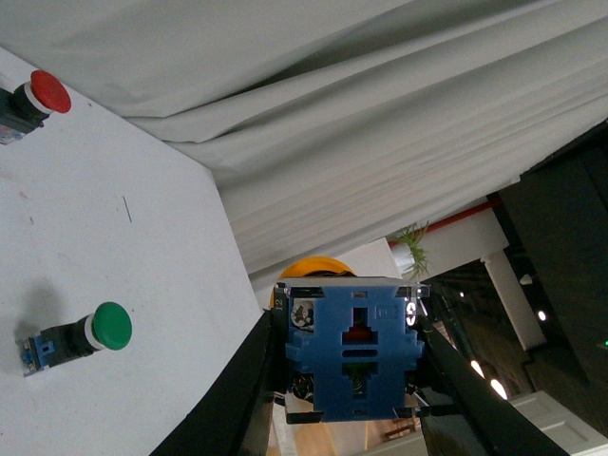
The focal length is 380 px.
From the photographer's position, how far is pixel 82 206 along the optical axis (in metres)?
0.428

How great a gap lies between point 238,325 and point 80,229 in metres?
0.373

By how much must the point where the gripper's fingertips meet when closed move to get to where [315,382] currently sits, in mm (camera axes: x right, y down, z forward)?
(-6, 11, -18)

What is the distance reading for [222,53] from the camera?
491 millimetres

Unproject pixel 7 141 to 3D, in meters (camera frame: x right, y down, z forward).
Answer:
(-0.278, -0.087, 0.351)

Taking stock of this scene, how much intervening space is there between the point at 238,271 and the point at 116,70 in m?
0.471

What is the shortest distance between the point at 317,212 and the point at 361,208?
314 millimetres

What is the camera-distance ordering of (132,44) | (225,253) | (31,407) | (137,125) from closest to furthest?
1. (31,407)
2. (132,44)
3. (137,125)
4. (225,253)

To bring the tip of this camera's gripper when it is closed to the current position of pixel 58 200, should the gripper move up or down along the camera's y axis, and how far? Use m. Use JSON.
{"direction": "up", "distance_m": 0.056}

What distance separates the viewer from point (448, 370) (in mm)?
75

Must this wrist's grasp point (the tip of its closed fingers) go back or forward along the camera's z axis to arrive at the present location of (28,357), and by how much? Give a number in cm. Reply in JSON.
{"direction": "forward", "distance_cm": 19.1}

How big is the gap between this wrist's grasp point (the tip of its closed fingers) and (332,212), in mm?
1310

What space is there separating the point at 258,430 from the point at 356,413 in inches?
0.94

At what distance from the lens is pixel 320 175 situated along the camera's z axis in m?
0.937

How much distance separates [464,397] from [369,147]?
0.869 meters

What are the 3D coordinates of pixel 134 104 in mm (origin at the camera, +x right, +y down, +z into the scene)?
(-249, -188, 550)

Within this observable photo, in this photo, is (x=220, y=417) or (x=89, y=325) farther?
(x=89, y=325)

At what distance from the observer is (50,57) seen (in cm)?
42.2

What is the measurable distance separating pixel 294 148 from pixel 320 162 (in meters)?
0.077

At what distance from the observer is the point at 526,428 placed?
0.063m

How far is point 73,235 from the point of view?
1.307 feet

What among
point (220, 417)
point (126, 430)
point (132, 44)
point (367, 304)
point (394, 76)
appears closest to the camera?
point (220, 417)

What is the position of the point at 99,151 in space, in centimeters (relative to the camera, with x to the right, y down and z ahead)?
(-27.2, -10.9, 49.8)

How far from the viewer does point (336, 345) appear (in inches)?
3.30

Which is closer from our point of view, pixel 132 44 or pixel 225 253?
pixel 132 44

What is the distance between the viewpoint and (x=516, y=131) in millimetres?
1242

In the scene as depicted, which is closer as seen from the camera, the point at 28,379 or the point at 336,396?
the point at 336,396
